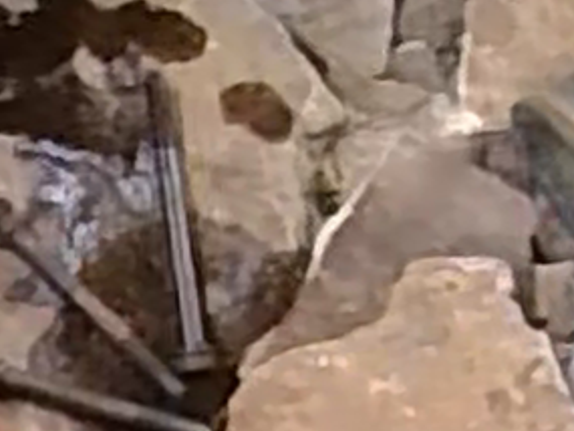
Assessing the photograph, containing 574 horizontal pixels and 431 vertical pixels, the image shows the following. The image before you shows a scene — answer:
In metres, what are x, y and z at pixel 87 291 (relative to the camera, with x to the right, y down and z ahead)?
(-0.062, 0.024, 0.506)

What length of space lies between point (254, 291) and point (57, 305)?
0.204 ft

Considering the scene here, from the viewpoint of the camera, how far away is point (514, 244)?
20.30 inches

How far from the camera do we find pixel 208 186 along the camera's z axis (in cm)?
52.1

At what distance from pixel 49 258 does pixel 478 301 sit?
0.445 feet

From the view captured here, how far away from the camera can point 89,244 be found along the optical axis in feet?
1.697

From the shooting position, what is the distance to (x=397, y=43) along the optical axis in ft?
1.812

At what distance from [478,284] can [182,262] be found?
3.70 inches

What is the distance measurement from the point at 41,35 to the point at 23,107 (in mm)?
28

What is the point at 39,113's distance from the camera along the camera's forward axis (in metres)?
0.530

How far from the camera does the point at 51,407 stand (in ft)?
1.625

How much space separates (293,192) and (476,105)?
6.9 cm

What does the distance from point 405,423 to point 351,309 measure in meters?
0.052

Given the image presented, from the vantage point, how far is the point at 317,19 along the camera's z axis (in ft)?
1.814

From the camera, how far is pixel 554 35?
0.538 metres

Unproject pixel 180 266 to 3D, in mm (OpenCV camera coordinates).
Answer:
(-34, 16, 508)

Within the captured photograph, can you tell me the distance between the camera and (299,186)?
1.724ft

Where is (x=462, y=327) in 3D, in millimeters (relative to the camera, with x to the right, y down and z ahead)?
(53, 34, 481)
